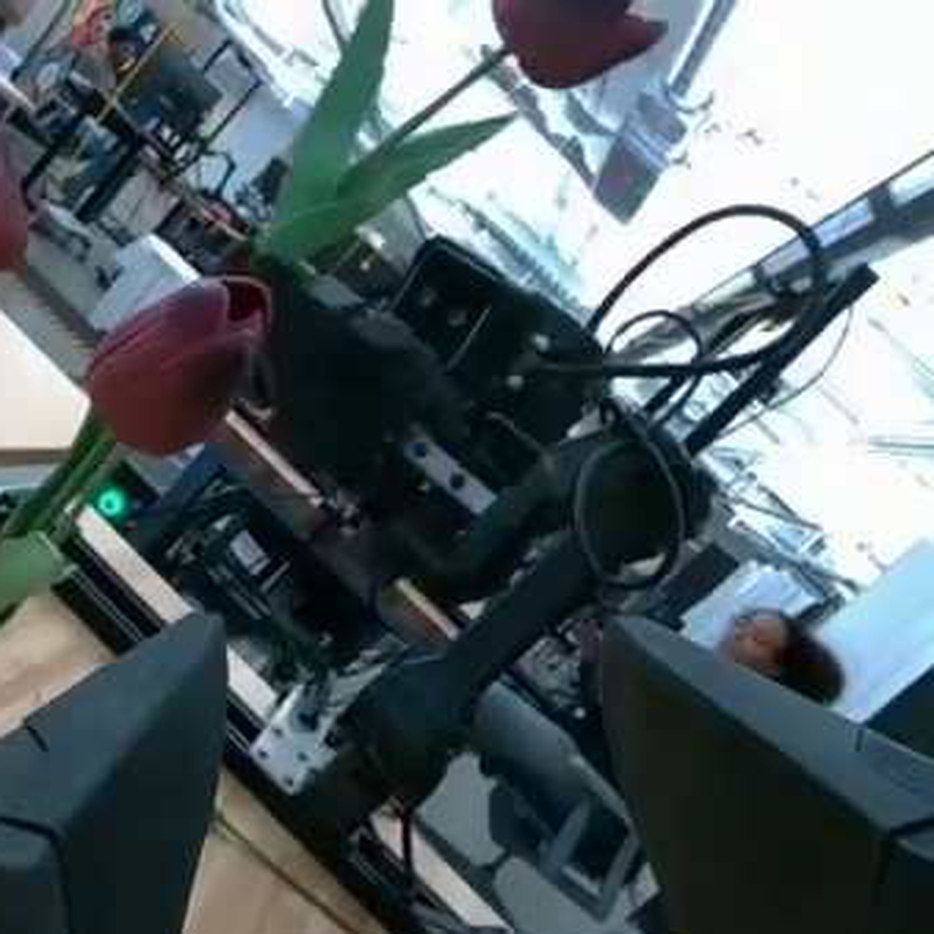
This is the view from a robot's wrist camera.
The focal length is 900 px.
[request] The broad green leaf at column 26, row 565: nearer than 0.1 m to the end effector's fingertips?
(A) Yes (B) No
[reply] B
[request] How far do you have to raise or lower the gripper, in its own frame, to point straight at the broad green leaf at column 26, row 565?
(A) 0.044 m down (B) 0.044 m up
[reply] A
